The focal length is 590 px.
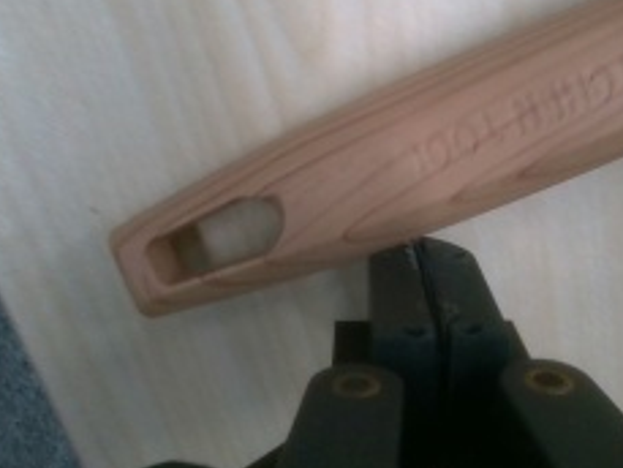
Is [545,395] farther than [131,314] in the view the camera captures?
No

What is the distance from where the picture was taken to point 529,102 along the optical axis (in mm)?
82

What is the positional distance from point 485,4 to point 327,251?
0.048m

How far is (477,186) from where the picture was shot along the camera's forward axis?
0.085 m

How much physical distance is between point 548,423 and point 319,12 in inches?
2.68

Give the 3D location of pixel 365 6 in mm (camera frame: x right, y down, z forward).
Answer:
(9, -36, 93)

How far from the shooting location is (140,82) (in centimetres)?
9.3

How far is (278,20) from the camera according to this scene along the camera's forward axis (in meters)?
0.093

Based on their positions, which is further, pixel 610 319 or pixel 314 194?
pixel 610 319

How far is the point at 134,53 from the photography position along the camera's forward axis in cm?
9.2

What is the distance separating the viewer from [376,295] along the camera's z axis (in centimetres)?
7.9

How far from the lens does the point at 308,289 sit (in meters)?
0.105

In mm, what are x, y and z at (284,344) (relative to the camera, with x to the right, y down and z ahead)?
(-5, 20, 108)

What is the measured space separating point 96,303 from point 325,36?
0.193 feet

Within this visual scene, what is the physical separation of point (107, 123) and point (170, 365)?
4.4cm

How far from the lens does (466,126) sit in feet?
0.274
